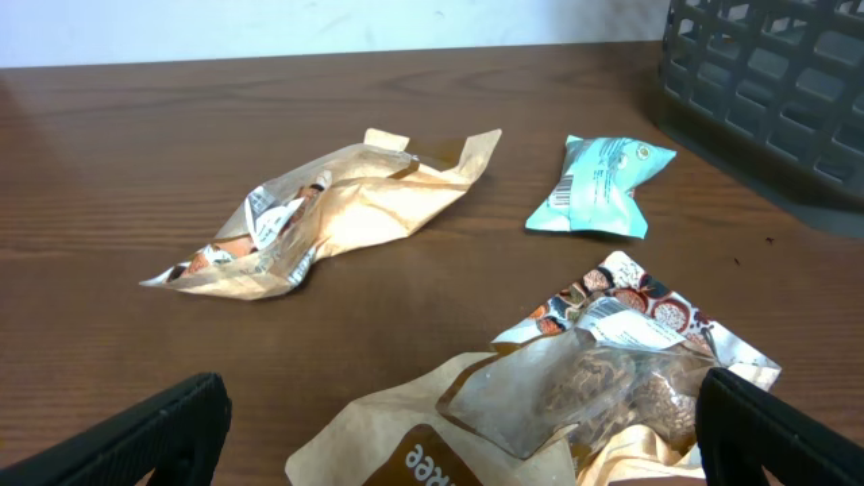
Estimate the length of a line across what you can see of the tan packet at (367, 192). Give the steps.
Real size ~ 21.9 cm
Edges: (179, 289), (483, 134)
Size in pixels = sqrt((483 - 179)**2 + (289 - 134)**2) = 341 px
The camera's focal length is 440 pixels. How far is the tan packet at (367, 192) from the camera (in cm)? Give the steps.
Distance = focal length * real size / size in pixels = 440 * 21.9 / 341 = 28.3 cm
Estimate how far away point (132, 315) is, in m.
0.276
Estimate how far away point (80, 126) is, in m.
0.449
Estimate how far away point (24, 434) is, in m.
0.225
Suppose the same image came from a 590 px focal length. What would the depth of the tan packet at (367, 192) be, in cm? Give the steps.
Distance = focal length * real size / size in pixels = 590 * 21.9 / 341 = 37.9 cm
